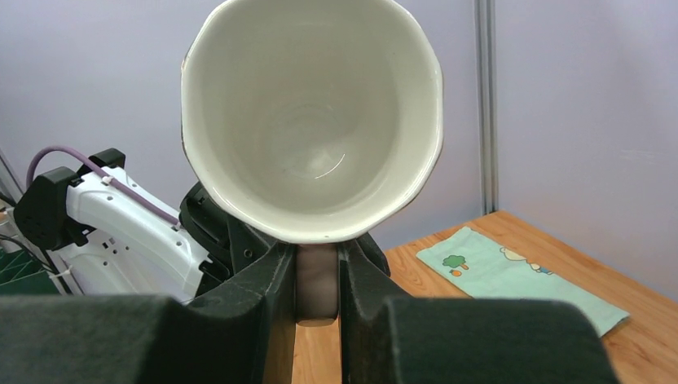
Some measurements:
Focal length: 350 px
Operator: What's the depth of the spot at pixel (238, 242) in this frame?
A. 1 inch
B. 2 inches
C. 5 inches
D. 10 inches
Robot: D
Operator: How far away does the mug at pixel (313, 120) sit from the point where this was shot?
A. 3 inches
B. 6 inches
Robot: B
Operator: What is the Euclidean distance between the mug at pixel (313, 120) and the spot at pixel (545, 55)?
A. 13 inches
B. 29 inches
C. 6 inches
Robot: B
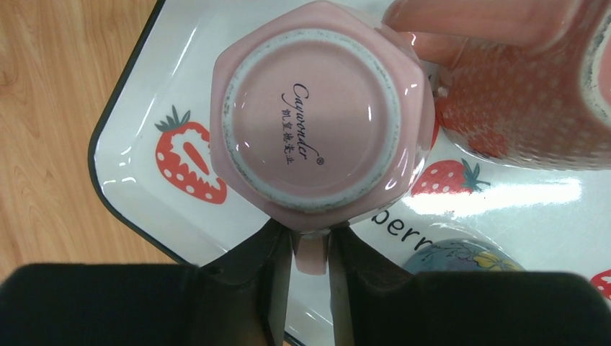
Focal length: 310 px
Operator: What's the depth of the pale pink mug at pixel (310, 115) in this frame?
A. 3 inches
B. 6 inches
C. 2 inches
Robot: A
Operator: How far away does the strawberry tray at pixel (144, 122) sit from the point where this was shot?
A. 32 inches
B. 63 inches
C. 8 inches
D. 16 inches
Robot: C
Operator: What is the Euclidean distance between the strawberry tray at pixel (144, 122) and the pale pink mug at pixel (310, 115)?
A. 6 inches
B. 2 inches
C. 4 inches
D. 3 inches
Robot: A
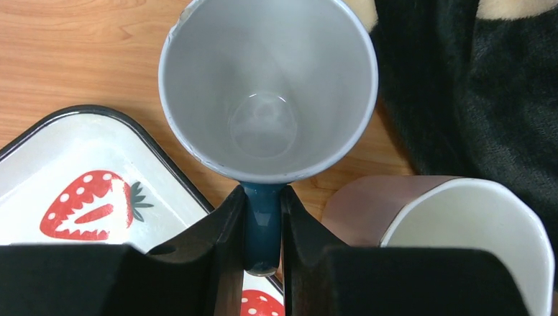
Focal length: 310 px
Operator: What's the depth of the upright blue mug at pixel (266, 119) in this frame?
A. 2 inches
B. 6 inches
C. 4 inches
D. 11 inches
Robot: B
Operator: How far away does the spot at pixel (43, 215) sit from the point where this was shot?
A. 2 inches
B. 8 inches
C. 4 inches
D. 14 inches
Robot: B
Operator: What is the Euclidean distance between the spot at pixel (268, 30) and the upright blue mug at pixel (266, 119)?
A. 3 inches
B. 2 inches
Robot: B
